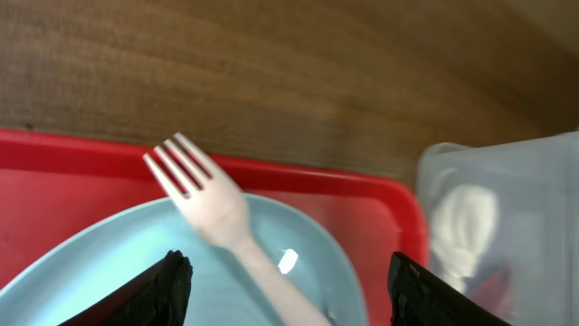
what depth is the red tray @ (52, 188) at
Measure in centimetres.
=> 11.6 cm
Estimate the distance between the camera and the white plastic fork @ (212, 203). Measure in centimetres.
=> 12.5 cm
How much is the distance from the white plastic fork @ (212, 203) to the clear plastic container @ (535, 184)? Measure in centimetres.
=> 18.1 cm
